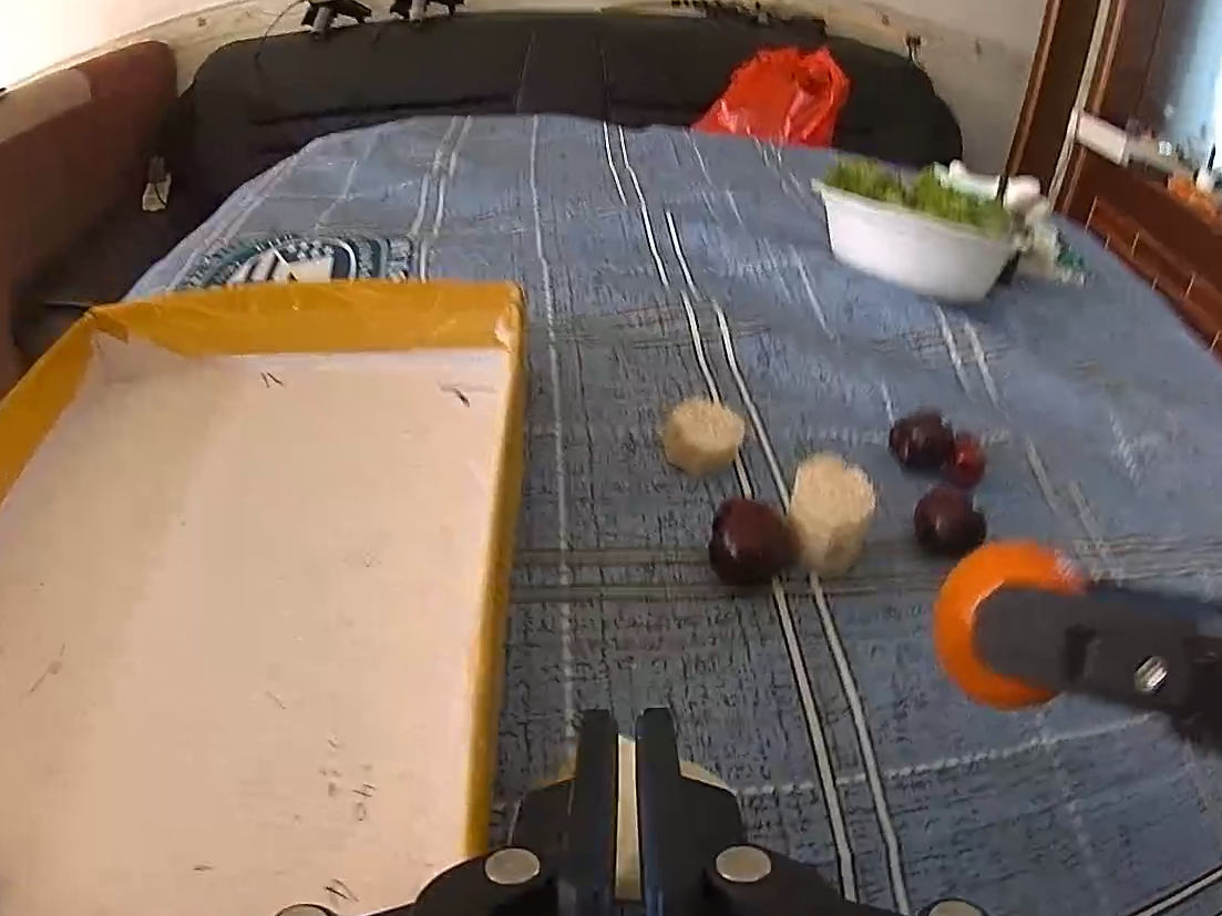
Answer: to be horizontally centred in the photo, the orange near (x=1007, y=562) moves left.
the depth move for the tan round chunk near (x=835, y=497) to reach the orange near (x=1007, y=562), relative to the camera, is closer
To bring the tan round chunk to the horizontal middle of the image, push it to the left.
